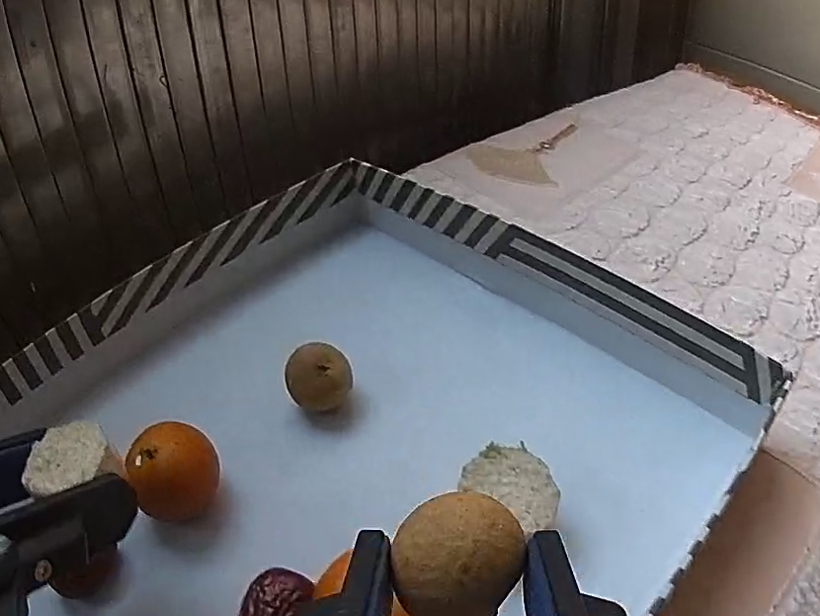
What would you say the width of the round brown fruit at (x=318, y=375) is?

Best guess: 24 mm.

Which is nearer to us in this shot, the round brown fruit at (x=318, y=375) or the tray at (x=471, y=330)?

Closer: the round brown fruit

